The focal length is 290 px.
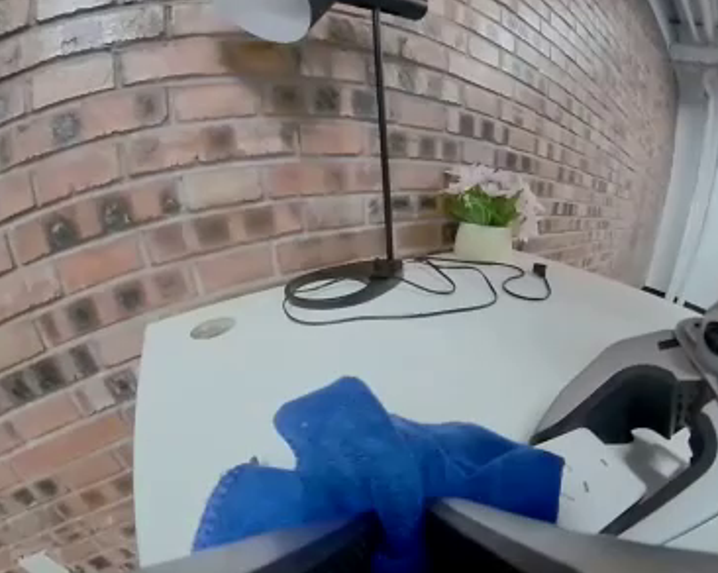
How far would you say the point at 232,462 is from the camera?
0.168 meters

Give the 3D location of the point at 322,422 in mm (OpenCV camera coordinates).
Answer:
(-15, 54, 109)

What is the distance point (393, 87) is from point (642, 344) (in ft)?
1.817

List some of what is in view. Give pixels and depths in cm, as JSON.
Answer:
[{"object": "blue cloth", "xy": [383, 458], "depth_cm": 9.1}]

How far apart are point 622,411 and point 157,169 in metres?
0.548

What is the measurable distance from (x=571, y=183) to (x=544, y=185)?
22.7 cm

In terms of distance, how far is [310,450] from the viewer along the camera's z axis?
103mm

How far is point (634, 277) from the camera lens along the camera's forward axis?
6.746ft

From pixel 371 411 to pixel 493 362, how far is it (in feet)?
0.652

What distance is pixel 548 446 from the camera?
0.124 metres

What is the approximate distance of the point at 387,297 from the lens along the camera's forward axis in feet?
1.391

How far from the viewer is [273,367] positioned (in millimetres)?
273

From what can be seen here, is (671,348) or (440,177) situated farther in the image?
(440,177)

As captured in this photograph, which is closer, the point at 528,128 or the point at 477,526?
the point at 477,526

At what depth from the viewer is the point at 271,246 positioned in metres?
0.476

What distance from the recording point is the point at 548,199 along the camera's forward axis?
871 millimetres

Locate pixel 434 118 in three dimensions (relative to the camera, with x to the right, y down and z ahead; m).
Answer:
(0.141, -0.343, 0.569)

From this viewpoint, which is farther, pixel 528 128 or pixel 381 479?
pixel 528 128
